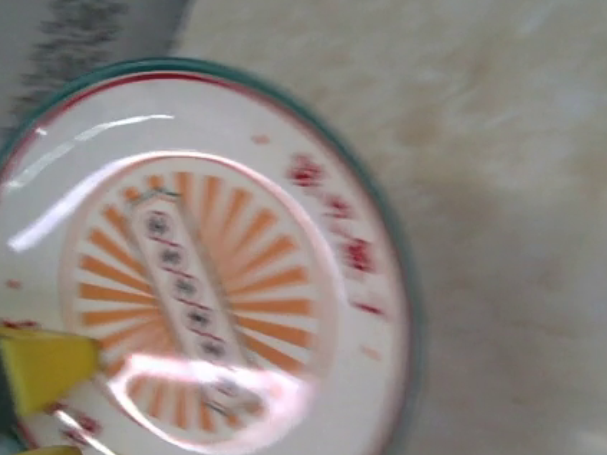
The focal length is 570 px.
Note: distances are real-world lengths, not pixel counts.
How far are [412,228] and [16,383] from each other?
9.81 inches

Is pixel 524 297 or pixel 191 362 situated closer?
pixel 191 362

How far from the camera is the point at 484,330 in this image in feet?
1.081

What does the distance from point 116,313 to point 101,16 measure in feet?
1.671

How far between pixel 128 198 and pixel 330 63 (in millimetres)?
285

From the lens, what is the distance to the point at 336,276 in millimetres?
208

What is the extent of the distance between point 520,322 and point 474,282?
3.9 centimetres

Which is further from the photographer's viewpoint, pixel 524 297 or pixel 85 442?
pixel 524 297

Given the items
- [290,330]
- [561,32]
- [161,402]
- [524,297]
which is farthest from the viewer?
[561,32]

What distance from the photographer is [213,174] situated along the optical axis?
0.747ft

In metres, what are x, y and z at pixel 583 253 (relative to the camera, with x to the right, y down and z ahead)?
(0.158, 0.014, 0.304)

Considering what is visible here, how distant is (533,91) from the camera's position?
0.354 m

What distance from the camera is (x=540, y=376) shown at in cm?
30.0

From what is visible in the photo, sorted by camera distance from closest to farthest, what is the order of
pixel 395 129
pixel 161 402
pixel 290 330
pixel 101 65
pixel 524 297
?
1. pixel 290 330
2. pixel 161 402
3. pixel 524 297
4. pixel 395 129
5. pixel 101 65

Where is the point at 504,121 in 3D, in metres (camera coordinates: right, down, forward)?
(0.131, -0.069, 0.361)

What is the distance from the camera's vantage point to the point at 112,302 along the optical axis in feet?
0.836

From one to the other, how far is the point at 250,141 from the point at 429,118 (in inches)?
8.66

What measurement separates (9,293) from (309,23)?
355 mm

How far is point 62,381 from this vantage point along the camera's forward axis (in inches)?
9.63

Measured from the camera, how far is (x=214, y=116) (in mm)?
220

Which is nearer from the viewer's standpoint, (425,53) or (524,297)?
(524,297)

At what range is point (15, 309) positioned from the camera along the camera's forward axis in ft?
0.871

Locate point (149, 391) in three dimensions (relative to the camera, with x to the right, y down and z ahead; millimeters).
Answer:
(-66, 71, 249)
